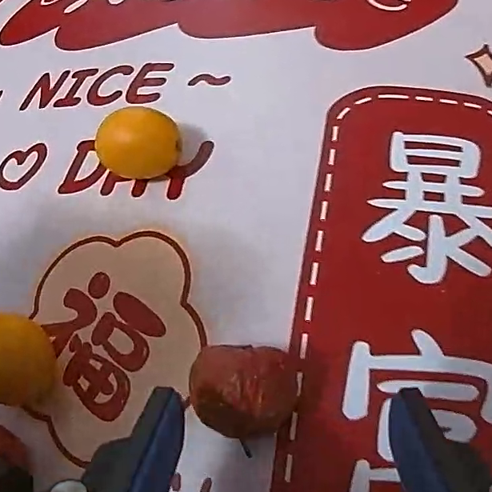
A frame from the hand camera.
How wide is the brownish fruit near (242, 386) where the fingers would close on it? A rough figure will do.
Around 3 cm.

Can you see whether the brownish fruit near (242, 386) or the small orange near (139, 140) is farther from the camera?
The small orange.

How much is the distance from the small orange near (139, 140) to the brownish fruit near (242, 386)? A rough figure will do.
Around 11 cm.

